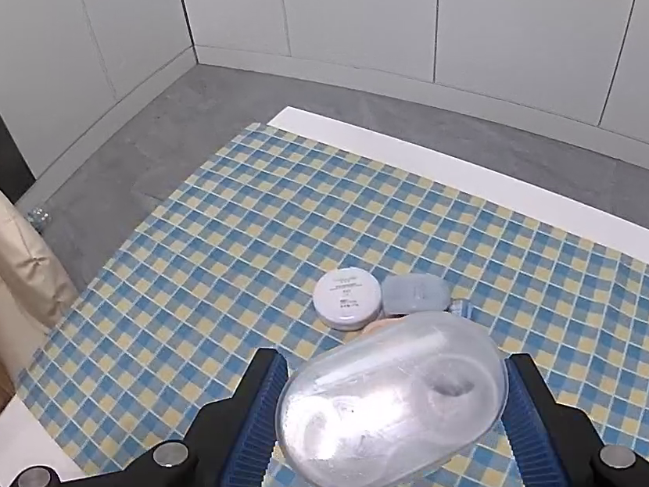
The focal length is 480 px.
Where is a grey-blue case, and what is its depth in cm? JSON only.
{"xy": [415, 293], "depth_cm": 39.8}
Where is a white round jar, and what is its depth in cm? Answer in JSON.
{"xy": [347, 297], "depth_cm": 39.2}
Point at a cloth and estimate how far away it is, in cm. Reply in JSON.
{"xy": [230, 246], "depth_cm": 44.7}
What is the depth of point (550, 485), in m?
0.077
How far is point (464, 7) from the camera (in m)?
1.091
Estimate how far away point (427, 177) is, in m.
0.505
